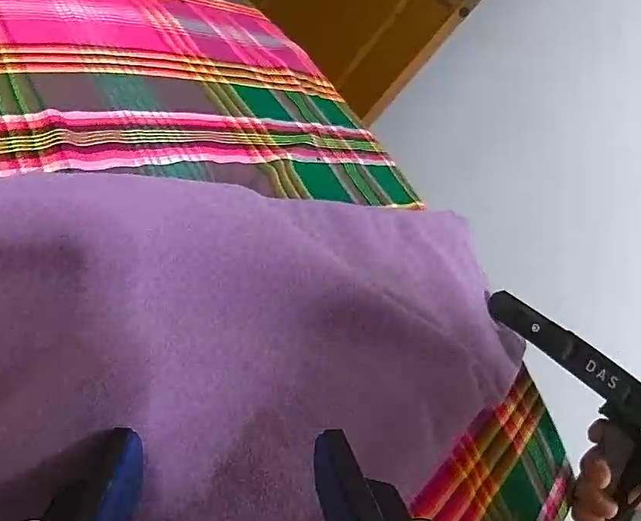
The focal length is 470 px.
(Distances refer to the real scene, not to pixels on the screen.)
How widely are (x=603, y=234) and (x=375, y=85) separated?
64.6cm

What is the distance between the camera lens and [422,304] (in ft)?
0.777

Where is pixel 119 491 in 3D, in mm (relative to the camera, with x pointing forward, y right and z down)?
(84, -41, 48)

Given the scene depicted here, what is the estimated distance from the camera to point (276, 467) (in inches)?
5.39

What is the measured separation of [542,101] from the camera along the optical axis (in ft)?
3.395

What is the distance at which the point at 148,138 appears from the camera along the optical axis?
0.694ft

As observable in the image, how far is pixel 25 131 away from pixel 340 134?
0.757ft

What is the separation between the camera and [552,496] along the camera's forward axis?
0.244 meters

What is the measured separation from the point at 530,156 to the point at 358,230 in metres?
1.016

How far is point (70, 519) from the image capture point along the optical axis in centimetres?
6.7

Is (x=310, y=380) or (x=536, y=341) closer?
(x=310, y=380)

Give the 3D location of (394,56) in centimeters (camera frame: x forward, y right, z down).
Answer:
(106.7, 19.3, -49.4)

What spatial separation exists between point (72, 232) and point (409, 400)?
149 mm

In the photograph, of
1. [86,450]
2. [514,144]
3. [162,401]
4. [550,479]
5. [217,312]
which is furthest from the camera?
[514,144]

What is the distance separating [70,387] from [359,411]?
0.350ft

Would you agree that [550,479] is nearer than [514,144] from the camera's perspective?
Yes

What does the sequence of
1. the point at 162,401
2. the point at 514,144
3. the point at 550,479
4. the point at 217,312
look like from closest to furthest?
the point at 162,401, the point at 217,312, the point at 550,479, the point at 514,144

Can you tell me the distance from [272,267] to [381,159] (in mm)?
220

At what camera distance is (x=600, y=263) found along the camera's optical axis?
0.985 m

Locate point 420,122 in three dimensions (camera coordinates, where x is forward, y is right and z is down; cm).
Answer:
(129.6, 29.3, -39.4)

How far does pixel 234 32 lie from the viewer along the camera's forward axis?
1.209ft

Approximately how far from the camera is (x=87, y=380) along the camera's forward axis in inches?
4.50

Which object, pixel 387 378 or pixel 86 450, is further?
pixel 387 378
